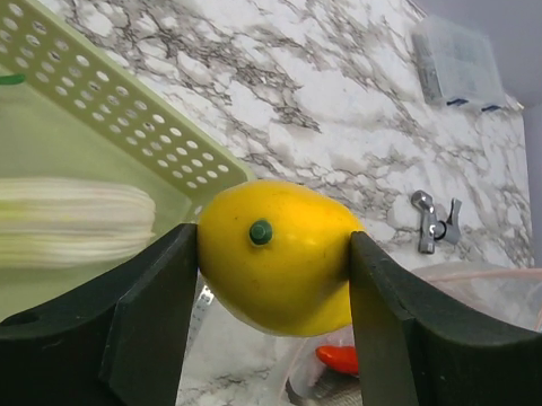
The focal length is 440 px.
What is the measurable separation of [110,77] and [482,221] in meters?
0.63

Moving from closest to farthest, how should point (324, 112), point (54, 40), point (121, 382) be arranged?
point (121, 382)
point (54, 40)
point (324, 112)

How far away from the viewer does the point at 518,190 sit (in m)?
0.82

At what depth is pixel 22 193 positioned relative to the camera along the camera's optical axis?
261mm

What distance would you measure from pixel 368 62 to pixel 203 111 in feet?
0.95

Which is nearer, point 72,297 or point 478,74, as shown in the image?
point 72,297

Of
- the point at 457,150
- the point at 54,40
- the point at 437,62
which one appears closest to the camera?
the point at 54,40

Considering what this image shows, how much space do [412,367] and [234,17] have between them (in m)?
0.46

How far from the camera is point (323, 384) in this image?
16.19 inches

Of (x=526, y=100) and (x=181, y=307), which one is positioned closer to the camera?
(x=181, y=307)

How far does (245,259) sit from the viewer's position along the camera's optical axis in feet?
0.42

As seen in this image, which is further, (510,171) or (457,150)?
(510,171)

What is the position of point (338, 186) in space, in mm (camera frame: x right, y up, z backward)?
(78, 19, -512)

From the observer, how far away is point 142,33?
0.39m

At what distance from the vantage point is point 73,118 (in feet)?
1.11

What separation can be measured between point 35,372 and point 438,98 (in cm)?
69.2

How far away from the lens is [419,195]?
0.59 metres

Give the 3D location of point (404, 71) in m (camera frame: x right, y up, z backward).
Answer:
(0.203, 0.199, -0.653)

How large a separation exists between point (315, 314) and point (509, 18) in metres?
0.79

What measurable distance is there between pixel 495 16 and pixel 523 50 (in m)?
0.11

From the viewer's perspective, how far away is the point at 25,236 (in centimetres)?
25.6

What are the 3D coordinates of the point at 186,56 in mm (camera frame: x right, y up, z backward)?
(-80, 139, -418)

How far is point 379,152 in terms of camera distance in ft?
1.89
